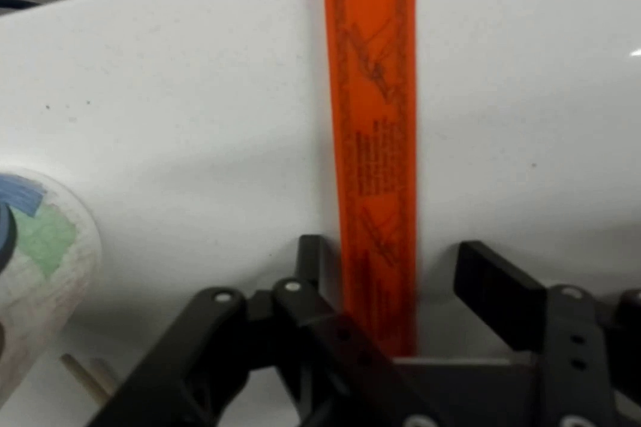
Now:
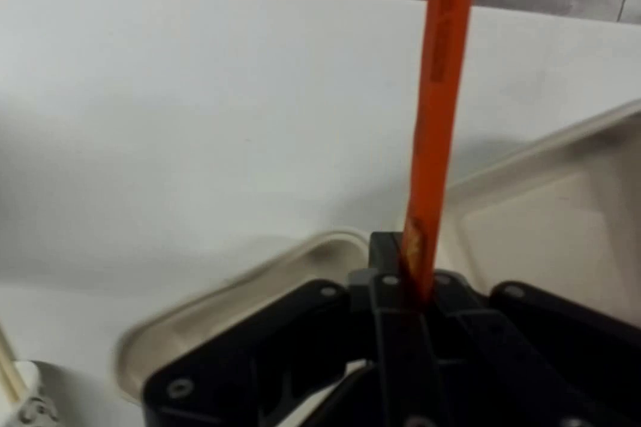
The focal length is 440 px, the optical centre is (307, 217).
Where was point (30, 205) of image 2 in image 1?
hidden
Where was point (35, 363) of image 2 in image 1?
out of view
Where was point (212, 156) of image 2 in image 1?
[478, 203]
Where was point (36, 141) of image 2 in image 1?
[203, 253]
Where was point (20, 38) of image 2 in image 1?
[147, 110]
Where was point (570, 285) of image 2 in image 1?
out of view
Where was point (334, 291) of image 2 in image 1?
on the gripper
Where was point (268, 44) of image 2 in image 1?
out of view
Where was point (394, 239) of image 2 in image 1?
on the gripper
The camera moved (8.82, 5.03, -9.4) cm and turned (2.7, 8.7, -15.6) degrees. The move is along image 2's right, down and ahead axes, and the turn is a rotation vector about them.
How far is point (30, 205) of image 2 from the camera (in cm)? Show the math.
In image 1: hidden, so can't triangulate
Depth ≈ 26.4 cm
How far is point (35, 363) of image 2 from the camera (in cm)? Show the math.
In image 1: out of view, so can't triangulate
Depth ≈ 29.9 cm
